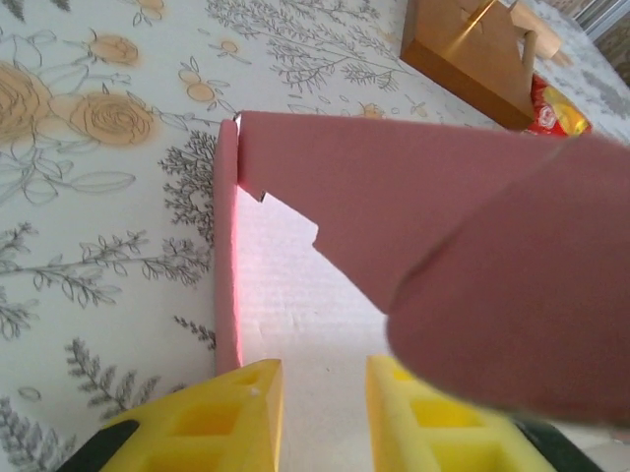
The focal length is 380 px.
Does the flower-printed table cover at (119, 88) lie left or right of the jaws? Answer: Left.
The red-yellow foil packet at (558, 118) is to the right of the end effector, true? True or false? Answer: True.
how far in front of the tool tip is the red-yellow foil packet at (558, 118), along the approach Answer: Around 28.0cm.
camera view, up or down, to get the fingers pointed at the flower-printed table cover at (119, 88) Answer: Up.
How far forward must the end effector still travel before its fingertips come level with the flower-printed table cover at (119, 88)? Answer: Around 9.8cm.
